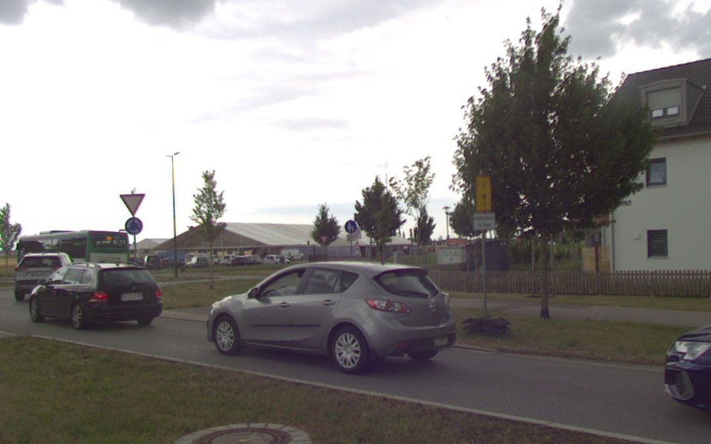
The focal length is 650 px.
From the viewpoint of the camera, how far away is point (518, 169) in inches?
540

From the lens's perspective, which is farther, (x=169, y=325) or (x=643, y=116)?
(x=169, y=325)

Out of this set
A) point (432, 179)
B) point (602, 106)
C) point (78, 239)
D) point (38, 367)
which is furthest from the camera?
point (432, 179)

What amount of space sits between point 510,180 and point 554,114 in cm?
194

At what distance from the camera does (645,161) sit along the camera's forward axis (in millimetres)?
14315

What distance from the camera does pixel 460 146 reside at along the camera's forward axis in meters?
15.1

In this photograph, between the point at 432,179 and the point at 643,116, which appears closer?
the point at 643,116

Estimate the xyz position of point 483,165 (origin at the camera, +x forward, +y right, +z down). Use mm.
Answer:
(14611, 2840, -1220)

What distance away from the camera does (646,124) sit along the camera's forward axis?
13627 mm

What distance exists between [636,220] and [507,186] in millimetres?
15930

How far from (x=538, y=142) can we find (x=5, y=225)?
161 ft

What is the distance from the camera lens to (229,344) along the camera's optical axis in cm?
997

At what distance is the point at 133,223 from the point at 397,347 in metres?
15.7

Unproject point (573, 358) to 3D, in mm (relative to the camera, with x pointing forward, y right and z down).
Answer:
(9662, 3265, 1975)

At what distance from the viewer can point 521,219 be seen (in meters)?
14.3

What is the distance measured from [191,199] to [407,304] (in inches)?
934

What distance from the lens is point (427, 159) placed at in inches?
1609

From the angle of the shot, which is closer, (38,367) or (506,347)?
(38,367)

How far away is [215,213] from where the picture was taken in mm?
30527

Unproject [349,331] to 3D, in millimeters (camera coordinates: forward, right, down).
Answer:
(8642, -75, 1424)

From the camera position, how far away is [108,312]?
13.3 meters

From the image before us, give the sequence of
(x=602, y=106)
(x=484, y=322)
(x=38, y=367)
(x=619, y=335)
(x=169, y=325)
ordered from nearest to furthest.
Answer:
(x=38, y=367) → (x=484, y=322) → (x=619, y=335) → (x=602, y=106) → (x=169, y=325)

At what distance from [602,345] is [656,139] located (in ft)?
16.5
